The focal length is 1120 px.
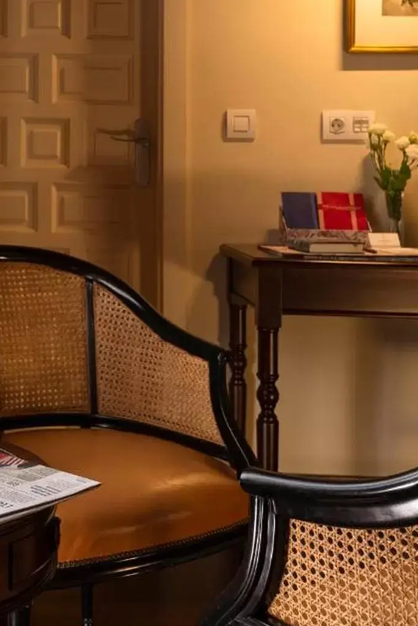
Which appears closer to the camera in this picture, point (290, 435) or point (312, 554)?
point (312, 554)

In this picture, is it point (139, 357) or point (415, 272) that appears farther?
point (415, 272)

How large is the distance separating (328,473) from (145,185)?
116 cm

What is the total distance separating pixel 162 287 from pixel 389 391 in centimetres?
86

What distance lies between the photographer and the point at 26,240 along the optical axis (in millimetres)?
3796

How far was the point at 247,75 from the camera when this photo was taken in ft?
12.3

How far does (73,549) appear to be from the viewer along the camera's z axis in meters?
2.11

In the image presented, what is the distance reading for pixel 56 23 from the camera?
3.69m

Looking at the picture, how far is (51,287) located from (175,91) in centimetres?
116

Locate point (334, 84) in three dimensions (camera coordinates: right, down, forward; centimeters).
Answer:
(43, -78, 377)

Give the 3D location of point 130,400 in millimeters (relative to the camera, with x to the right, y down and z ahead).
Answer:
(-193, 211, 2736)

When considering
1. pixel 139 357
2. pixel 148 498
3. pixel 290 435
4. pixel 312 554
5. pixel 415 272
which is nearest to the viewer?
pixel 312 554

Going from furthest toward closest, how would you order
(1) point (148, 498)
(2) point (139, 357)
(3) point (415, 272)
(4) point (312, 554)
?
(3) point (415, 272) → (2) point (139, 357) → (1) point (148, 498) → (4) point (312, 554)

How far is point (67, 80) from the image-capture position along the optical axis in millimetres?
3725

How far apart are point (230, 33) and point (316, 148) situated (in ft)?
1.60

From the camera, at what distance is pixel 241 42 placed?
3.73m

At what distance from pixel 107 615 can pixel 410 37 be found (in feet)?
6.89

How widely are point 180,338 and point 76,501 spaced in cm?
56

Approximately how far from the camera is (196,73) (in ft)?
12.3

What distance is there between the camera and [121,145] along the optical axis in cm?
377

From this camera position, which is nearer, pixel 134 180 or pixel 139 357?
pixel 139 357

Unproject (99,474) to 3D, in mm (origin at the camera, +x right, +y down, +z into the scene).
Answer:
(-227, 328, 2321)

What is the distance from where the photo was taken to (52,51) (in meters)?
3.70
